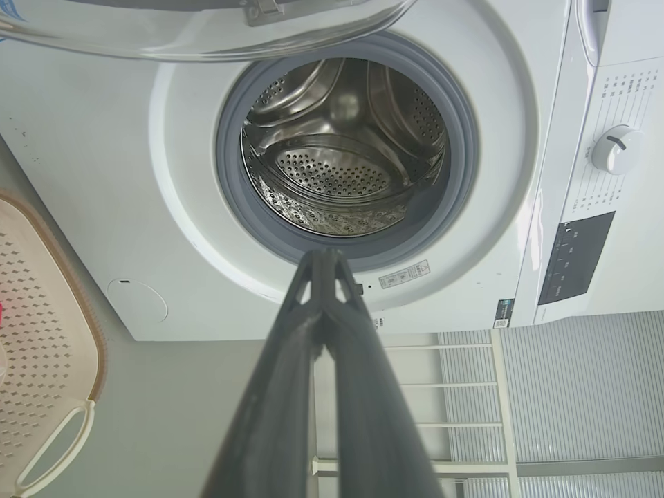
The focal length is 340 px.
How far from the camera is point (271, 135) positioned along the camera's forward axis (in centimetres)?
48.7

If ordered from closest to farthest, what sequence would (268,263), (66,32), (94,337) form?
(66,32), (94,337), (268,263)

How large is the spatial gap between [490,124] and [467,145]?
3.5cm

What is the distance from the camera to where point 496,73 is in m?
0.374

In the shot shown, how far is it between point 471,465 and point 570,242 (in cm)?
166.2

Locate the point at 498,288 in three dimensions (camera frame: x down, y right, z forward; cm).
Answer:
(6.0, 25.3, 51.7)

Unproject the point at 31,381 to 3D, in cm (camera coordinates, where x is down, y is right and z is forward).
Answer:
(17.7, -40.0, 43.2)

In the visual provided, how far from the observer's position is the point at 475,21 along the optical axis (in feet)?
1.141

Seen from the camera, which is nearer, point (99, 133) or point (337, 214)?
point (99, 133)

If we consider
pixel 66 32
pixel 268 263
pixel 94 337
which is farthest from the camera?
pixel 268 263

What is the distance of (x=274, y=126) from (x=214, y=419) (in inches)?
34.87

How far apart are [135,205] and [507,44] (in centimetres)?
52.4

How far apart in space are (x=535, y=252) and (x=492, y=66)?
26.3cm

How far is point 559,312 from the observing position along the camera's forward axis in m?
0.553

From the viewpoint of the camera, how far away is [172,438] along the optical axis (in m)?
0.810

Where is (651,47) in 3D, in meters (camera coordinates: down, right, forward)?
(-0.221, 0.351, 0.344)

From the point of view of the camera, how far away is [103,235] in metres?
0.530

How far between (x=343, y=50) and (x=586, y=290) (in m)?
0.518

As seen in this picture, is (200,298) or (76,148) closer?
(76,148)

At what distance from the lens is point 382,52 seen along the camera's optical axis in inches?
14.73

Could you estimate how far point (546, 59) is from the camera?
1.153 feet

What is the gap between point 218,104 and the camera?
422 mm
